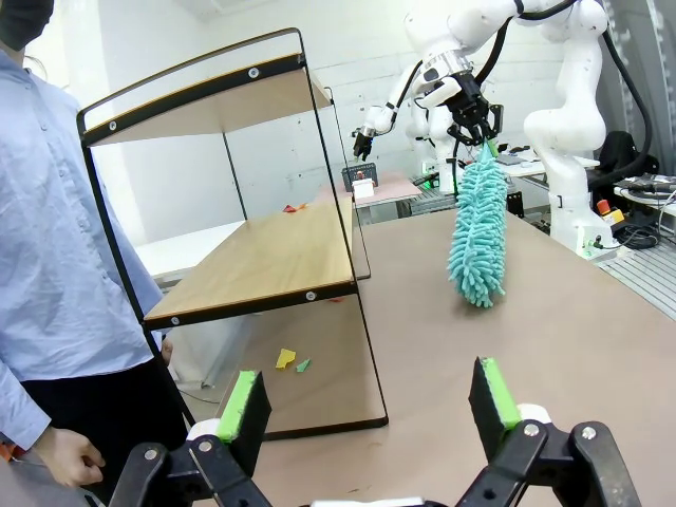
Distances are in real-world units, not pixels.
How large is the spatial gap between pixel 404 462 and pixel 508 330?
0.242 meters

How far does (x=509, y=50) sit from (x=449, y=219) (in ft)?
10.122

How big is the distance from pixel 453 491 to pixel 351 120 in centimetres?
342.4

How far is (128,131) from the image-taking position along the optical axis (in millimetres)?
282

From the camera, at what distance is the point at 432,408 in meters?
0.363

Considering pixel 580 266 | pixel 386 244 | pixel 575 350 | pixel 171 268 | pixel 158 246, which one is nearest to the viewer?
pixel 575 350

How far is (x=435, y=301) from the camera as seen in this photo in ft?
1.904

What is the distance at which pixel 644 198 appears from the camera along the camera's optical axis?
90.3cm

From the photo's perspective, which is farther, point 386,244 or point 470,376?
point 386,244

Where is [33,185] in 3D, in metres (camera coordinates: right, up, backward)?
(-0.417, 0.101, -0.397)

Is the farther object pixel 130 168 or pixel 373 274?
pixel 130 168

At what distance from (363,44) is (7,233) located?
3427 mm

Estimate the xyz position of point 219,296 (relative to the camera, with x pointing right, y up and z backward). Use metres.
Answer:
(-0.109, -0.034, -0.336)

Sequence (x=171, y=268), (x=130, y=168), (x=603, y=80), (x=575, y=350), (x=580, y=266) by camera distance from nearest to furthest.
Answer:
1. (x=575, y=350)
2. (x=580, y=266)
3. (x=171, y=268)
4. (x=130, y=168)
5. (x=603, y=80)

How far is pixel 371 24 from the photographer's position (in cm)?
305.8

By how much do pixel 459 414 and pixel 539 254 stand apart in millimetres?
434

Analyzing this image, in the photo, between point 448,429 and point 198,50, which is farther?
point 198,50

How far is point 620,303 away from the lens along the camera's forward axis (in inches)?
17.07

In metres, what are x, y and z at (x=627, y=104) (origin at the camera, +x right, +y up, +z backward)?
(2.644, 1.420, -2.573)

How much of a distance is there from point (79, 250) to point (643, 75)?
3.819 m

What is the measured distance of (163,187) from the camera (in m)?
2.081

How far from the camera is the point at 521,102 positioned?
125.66 inches

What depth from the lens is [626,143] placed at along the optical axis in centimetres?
204.6
